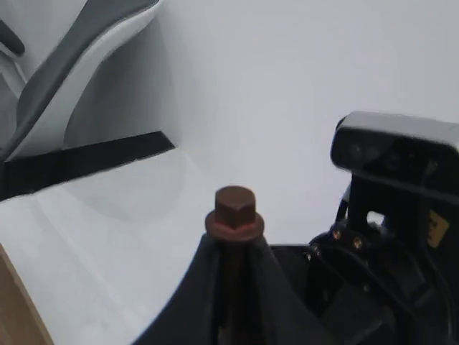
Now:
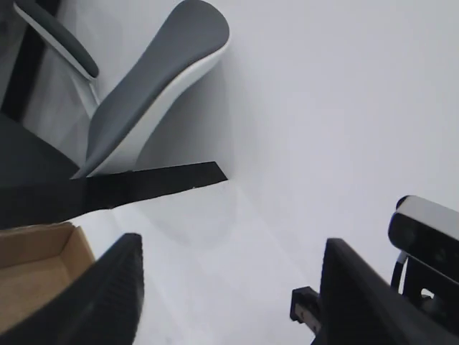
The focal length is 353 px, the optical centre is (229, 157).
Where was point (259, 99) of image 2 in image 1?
[196, 56]
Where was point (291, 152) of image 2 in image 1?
[234, 112]
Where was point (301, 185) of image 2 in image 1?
[247, 146]
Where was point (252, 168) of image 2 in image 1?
[195, 133]
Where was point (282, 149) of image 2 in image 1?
[225, 110]
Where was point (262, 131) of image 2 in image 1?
[202, 92]
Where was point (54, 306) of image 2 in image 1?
on the gripper
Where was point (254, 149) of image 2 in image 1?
[195, 113]
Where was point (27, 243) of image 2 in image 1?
out of view
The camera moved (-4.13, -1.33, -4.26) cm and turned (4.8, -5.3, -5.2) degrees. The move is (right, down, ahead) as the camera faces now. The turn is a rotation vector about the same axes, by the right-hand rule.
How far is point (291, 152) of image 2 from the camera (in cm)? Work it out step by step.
Match in image 1: (234, 112)
Lens distortion: small
Without the rotation = (234, 112) rotated by (-4.8, 5.3, 5.2) degrees = (269, 144)
Disparity in x = 269 - 291 = -22 px
Pixels from centre = 269 - 229 = 40 px
Depth = (focal length * move right - pixels from centre * move ahead) / disparity = (353 * (-4.13) - 40 * (-4.26)) / (-22) = (-1457.89 - (-170.4)) / (-22) = -1287.49 / (-22) = 58.5 cm
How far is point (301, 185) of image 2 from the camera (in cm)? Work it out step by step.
Match in image 1: (247, 146)
Lens distortion: small
Without the rotation = (247, 146) rotated by (-4.8, 5.3, 5.2) degrees = (280, 179)
Disparity in x = 280 - 301 = -21 px
Pixels from centre = 280 - 229 = 51 px
Depth = (focal length * move right - pixels from centre * move ahead) / disparity = (353 * (-4.13) - 51 * (-4.26)) / (-21) = (-1457.89 - (-217.26)) / (-21) = -1240.63 / (-21) = 59.1 cm
